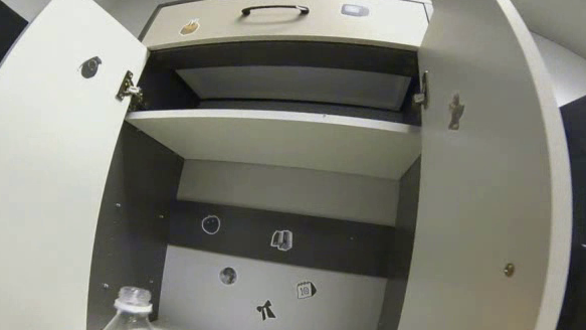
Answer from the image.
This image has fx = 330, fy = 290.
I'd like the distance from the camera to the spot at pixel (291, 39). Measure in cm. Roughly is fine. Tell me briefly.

Maybe 51 cm.

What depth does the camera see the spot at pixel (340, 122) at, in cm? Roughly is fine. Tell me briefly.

The depth is 45 cm.

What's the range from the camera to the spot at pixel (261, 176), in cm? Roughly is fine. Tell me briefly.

68 cm from the camera.

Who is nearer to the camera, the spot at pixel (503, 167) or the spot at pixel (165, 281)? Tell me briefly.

I'd say the spot at pixel (503, 167).

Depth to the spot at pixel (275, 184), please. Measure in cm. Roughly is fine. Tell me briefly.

About 67 cm from the camera.

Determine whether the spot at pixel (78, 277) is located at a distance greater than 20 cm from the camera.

yes

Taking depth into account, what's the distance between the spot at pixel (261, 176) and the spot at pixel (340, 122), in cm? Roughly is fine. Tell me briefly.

Approximately 28 cm.

